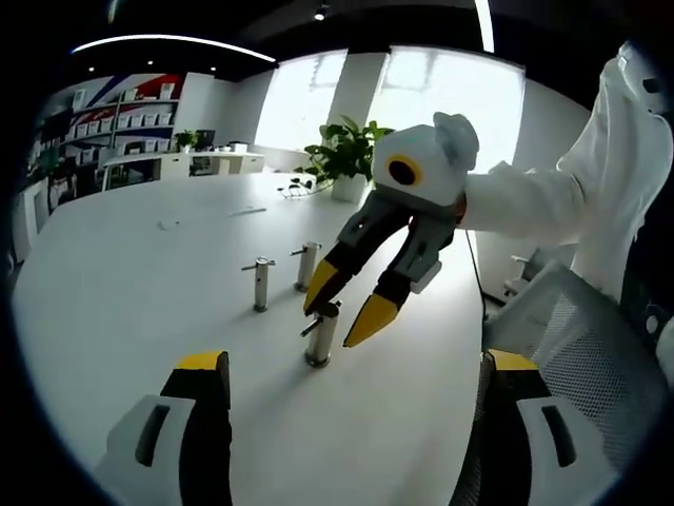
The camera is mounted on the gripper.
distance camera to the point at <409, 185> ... 158 mm
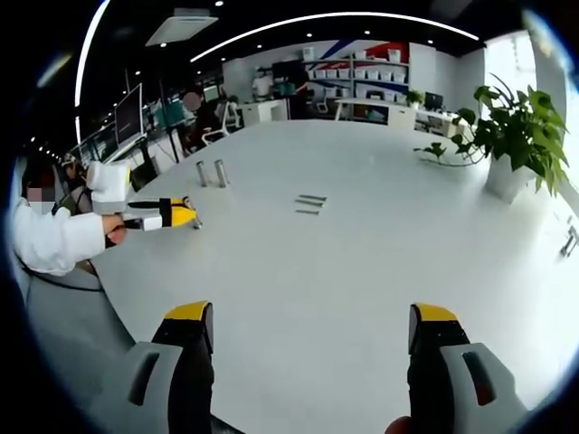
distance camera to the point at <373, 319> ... 171 mm
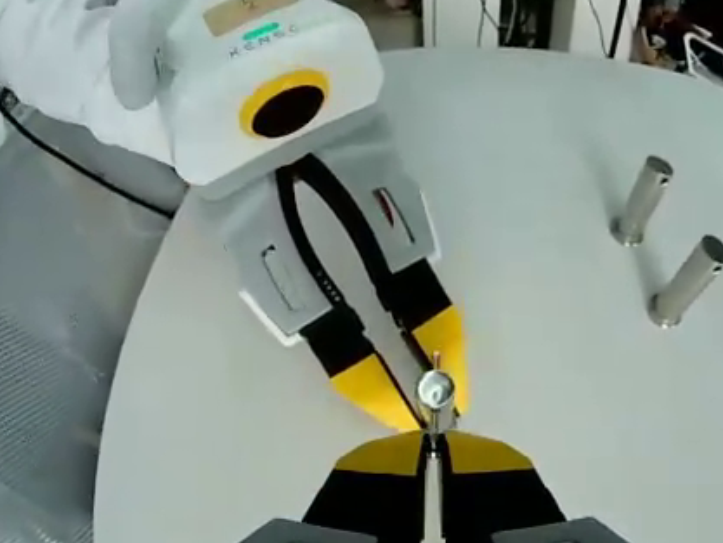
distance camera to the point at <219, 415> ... 186 mm
